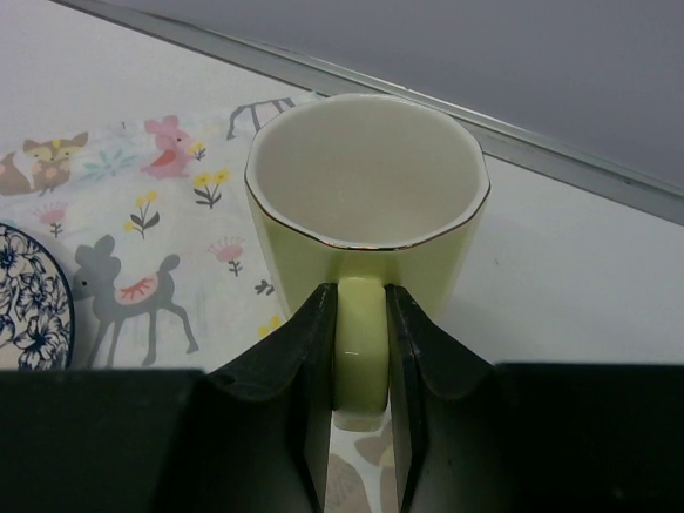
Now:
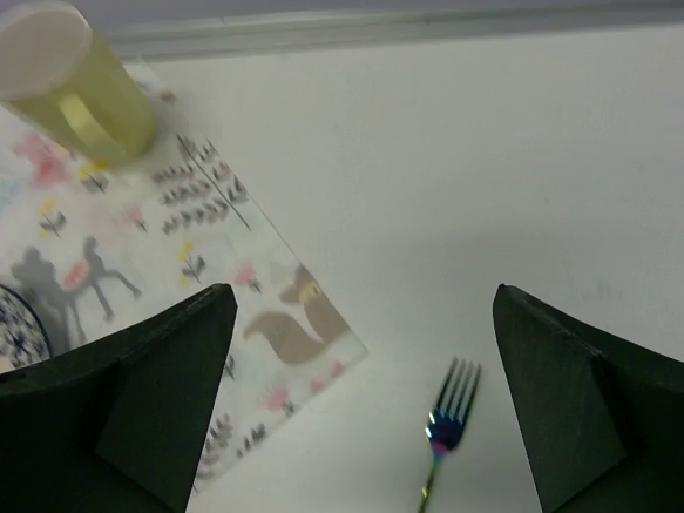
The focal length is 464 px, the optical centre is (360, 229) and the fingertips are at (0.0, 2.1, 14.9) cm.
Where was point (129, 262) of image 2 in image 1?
[201, 307]
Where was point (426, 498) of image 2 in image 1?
out of view
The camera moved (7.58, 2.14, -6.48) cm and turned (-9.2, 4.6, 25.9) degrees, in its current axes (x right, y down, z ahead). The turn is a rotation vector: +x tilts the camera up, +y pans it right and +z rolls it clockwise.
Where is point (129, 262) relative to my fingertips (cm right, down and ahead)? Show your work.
In image 1: (201, 307)
Lens distortion: small
Without the rotation = (201, 307) rotated by (9.2, -4.6, -25.9) degrees = (198, 305)
Disparity in x = 198 − 129 = 69 px
Pixels from centre = 198 − 360 = -162 px
Depth = (focal length × move right − pixels from centre × move ahead) ÷ disparity = (464 × 7.58 − (-162) × (-6.48)) ÷ 69 = (3517.12 − 1049.76) ÷ 69 = 2467.36 ÷ 69 = 35.8 cm
Right of the camera ≈ -18.0 cm
Down from the camera ≈ 2.6 cm
From the fingertips = (right, down, depth) − fingertips = (-18.0, 2.6, 35.8) − (0.0, 2.1, 14.9) = (-18.0, 0.5, 20.9) cm
If I closed now, would that point be between the fingertips? no
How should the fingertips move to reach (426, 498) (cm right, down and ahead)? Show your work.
In image 1: out of view, so can't triangulate
Depth by eye ≈ 27.9 cm
Right of the camera = (x − centre x) × depth ÷ focal length = (426 − 360) × 27.9 ÷ 464 = 4.0 cm
Down from the camera = (y − centre y) × depth ÷ focal length = (498 − 229) × 27.9 ÷ 464 = 16.2 cm
From the fingertips = (right, down, depth) − fingertips = (4.0, 16.2, 27.9) − (0.0, 2.1, 14.9) = (4.0, 14.1, 13.0) cm
If I closed now, would that point be between the fingertips? no
